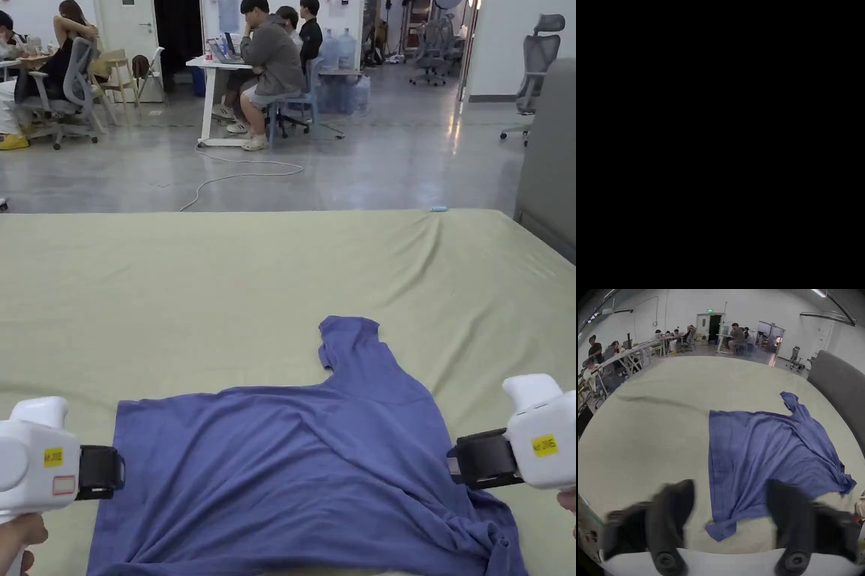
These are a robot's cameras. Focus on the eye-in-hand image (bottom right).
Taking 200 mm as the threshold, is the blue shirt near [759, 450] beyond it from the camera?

Yes

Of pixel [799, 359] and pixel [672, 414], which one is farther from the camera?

Pixel [799, 359]

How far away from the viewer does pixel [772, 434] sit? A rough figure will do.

338 mm

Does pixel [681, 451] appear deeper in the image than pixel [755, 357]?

No

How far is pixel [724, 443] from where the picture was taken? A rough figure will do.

312 mm

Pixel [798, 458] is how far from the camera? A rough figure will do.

285 mm

